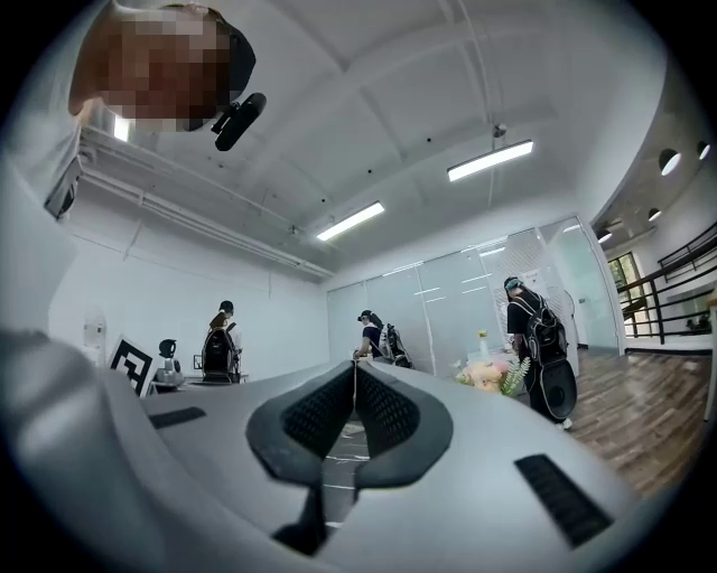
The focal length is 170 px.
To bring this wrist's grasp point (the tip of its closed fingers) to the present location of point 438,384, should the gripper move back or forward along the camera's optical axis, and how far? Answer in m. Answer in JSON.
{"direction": "back", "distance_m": 0.037}

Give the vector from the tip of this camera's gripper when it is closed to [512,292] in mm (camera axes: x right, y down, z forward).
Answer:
(1537, 56, 1214)

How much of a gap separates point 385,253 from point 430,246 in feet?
3.073

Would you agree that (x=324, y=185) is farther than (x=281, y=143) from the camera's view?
Yes

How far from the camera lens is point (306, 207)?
3317mm

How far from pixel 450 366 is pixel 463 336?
51.7cm

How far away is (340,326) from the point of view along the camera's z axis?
370.1cm

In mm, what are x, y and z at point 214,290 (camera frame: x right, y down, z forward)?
(-2390, 148, 2325)

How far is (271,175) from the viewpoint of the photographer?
2.474 meters

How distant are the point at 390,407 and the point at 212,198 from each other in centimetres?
388.4

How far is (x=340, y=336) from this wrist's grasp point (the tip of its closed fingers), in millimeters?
3728

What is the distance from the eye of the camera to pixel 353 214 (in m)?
2.426

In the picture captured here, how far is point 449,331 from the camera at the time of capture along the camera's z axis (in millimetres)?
2466

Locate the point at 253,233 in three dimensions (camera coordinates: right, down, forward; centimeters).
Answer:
(-210.3, -98.0, 304.0)

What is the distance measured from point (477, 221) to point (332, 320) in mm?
3652

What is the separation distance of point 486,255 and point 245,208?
4.445m

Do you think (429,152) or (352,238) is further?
(352,238)

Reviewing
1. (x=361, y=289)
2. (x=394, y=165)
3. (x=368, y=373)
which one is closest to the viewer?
(x=368, y=373)

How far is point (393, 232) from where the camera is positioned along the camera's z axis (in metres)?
3.512

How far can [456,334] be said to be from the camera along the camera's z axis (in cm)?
239.7

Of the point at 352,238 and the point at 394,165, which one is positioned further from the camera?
the point at 352,238

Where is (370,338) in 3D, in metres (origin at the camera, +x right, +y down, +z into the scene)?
(0.166, 0.749, 2.146)

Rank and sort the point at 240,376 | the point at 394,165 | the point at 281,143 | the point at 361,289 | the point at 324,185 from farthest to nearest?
the point at 361,289 → the point at 324,185 → the point at 394,165 → the point at 281,143 → the point at 240,376

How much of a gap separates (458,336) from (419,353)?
704 mm

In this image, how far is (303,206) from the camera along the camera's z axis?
3.264m

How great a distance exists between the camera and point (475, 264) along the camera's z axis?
248.0 centimetres

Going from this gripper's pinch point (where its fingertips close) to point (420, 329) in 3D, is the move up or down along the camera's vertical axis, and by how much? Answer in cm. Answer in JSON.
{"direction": "down", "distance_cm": 77.4}
